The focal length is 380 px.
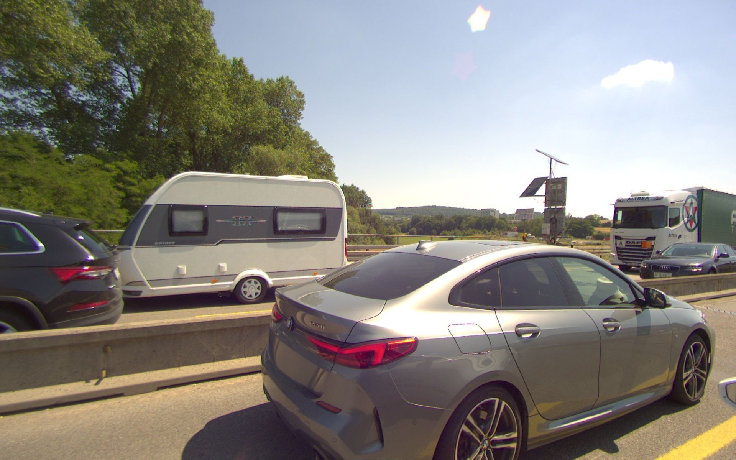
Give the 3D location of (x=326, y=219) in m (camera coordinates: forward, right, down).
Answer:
(8.52, -1.00, -0.30)

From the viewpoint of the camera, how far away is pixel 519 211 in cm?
2564

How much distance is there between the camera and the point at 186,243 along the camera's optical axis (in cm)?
696

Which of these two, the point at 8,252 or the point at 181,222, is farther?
the point at 181,222

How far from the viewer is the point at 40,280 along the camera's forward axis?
3572 mm

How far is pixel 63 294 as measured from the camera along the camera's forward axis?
378 cm

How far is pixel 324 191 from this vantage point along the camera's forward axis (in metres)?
8.34

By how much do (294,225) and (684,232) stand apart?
61.5 feet

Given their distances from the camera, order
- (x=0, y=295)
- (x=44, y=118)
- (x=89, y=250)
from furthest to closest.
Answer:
1. (x=44, y=118)
2. (x=89, y=250)
3. (x=0, y=295)

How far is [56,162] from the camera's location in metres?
26.3

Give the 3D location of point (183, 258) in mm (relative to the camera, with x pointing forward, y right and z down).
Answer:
(6931, -3448, 446)

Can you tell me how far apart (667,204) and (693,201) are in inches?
92.3

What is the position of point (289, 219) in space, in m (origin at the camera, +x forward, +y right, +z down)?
(7.95, -1.72, -0.27)

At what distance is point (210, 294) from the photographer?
808 centimetres

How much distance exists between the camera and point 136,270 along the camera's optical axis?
13.5 ft

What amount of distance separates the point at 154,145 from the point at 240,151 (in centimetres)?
1282

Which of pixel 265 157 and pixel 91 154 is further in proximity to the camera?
pixel 265 157

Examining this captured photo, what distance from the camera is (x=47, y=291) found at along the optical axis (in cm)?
358

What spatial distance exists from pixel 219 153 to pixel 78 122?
21.4 metres

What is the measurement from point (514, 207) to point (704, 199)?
1004 centimetres

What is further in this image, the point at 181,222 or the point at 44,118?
the point at 44,118

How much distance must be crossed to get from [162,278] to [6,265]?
7.57 feet

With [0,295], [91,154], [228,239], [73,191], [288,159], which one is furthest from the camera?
[288,159]
